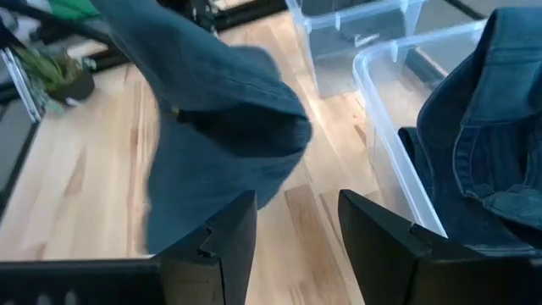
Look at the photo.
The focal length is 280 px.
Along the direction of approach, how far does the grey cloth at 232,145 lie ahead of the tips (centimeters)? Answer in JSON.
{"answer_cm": 6.3}
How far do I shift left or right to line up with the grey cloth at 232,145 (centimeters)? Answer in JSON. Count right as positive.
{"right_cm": -3.8}
